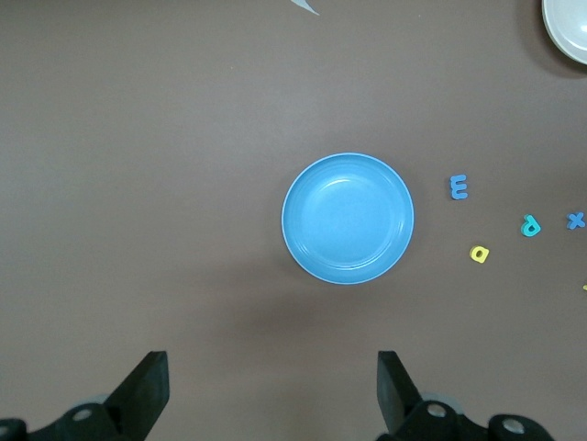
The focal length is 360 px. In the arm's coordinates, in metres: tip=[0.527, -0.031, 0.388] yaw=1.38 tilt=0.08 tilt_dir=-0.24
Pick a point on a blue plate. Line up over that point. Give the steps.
Blue plate: at (347, 215)
Spot straight below the gripper: (290, 225)
Offset right in the picture: about 0.088 m
Offset up in the picture: about 0.011 m
Picture right, in the arm's axes = (cos(yaw), sin(yaw)) = (cos(1.38), sin(1.38)) = (0.190, 0.982)
Picture up, in the arm's axes = (-sin(yaw), cos(yaw)) = (-0.982, 0.190)
Move = offset right * picture right + offset up * picture up = 0.088 * (0.190, 0.982) + 0.011 * (-0.982, 0.190) = (0.006, 0.089) m
Target = tip + move = (0.527, -0.031) + (0.006, 0.089) = (0.533, 0.058) m
Distance to move = sqrt(0.006^2 + 0.089^2) = 0.089 m
Already lined up (within 0.02 m)? 0.089 >= 0.02, so no
